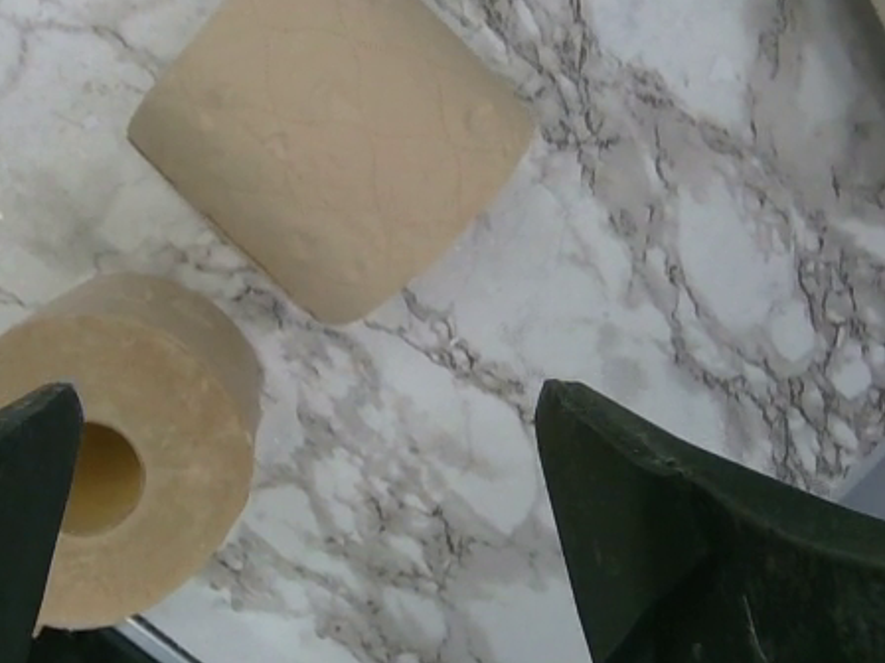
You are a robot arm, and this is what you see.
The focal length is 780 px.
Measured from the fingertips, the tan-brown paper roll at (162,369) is 119 mm away.
